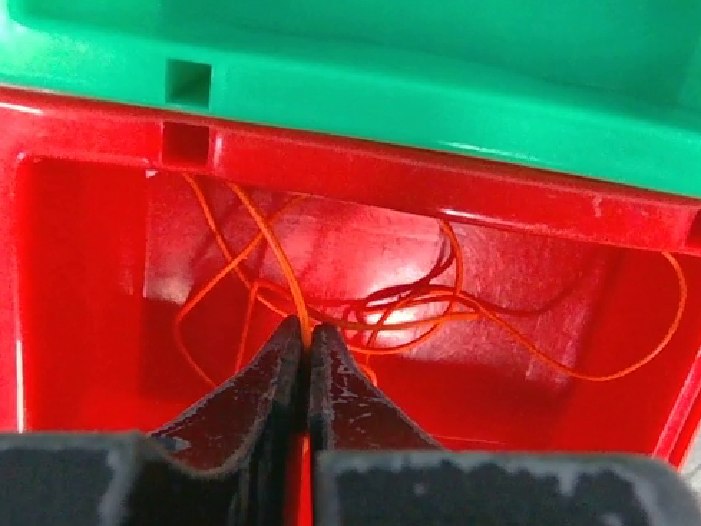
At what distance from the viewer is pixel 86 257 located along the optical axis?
0.433ft

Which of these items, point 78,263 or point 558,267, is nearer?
point 78,263

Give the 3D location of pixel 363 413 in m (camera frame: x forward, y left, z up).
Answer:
(0.087, -0.002, -0.021)

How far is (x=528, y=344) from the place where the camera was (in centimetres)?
19.8

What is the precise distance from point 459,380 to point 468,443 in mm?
23

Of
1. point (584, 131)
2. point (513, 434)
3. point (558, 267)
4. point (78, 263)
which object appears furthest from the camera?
point (513, 434)

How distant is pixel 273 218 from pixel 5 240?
0.084 metres

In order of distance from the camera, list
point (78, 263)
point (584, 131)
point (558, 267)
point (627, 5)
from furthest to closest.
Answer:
point (558, 267) → point (627, 5) → point (78, 263) → point (584, 131)

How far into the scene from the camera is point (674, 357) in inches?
6.46

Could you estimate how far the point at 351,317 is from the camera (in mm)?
193

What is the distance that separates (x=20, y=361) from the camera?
0.111 metres

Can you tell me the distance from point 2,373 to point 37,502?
0.094 metres

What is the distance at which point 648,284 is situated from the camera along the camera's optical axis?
17.5 centimetres

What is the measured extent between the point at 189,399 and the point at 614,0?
169 mm

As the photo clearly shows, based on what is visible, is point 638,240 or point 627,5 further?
point 627,5

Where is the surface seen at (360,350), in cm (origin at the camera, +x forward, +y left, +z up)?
(19.6, -0.3, -2.7)

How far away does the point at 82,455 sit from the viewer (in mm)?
34

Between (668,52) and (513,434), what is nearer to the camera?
(668,52)

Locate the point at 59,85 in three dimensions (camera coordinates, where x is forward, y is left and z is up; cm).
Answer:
(9.2, 4.4, 2.7)

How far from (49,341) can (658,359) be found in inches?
5.94

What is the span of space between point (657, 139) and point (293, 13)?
100mm

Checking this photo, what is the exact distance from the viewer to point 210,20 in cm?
15.9

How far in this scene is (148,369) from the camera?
0.191 metres
